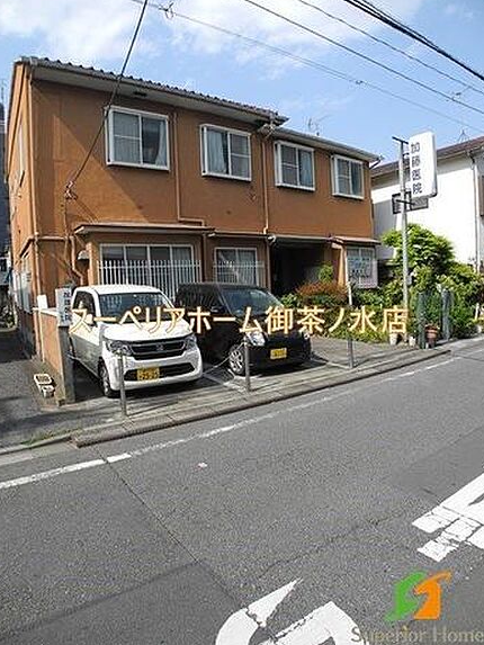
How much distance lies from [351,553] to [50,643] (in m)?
1.85

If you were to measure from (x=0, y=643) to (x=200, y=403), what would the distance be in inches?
192

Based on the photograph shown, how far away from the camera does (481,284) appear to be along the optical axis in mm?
17350

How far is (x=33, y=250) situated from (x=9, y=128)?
7.59 m

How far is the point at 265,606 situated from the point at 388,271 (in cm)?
1985

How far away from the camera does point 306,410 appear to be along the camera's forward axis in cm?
695

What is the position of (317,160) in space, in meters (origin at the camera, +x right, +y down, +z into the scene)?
(2.73, -5.82, 17.89)

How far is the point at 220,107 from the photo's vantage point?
574 inches

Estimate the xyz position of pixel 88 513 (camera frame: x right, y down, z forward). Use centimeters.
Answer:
(-123, 153, 394)

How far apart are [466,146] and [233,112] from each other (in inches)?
458

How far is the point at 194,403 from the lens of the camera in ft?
24.1

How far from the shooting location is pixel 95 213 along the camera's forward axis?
42.4ft

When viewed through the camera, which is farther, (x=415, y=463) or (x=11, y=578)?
(x=415, y=463)

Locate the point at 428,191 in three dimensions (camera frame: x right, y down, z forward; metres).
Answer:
(4.91, -3.44, 13.15)

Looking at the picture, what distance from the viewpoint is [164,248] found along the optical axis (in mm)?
13512

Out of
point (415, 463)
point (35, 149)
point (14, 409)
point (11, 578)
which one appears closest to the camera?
point (11, 578)

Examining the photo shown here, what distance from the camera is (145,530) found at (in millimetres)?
3638

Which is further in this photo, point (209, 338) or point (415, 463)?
point (209, 338)

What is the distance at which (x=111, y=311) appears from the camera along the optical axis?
887 centimetres

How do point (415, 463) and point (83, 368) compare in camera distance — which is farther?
point (83, 368)

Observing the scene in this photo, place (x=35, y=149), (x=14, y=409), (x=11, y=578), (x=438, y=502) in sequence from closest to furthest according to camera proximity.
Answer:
(x=11, y=578), (x=438, y=502), (x=14, y=409), (x=35, y=149)

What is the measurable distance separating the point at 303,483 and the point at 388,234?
17.8 m

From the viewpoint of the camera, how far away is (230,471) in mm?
4739
